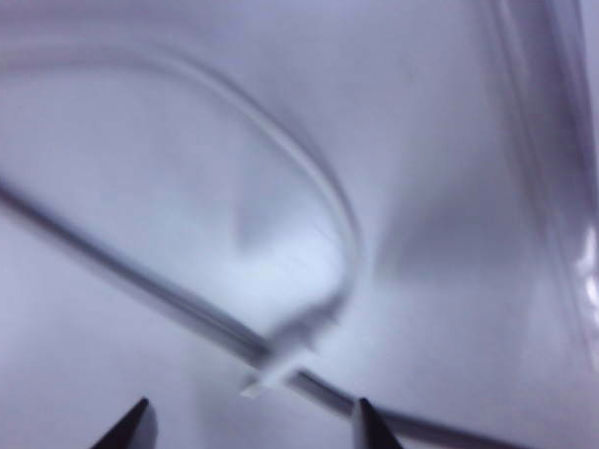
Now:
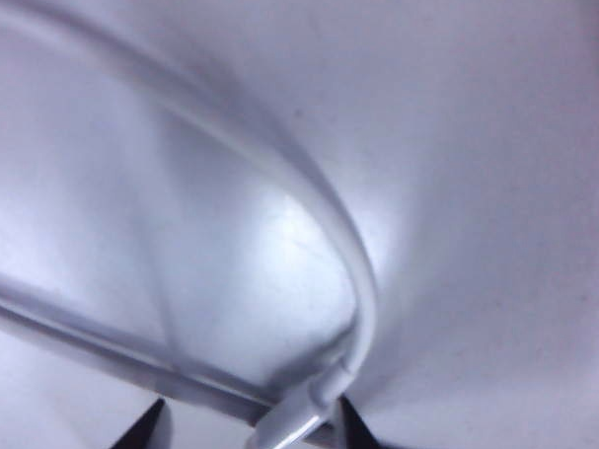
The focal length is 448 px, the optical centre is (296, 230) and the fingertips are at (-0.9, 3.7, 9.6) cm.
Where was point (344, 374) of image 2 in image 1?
[333, 325]
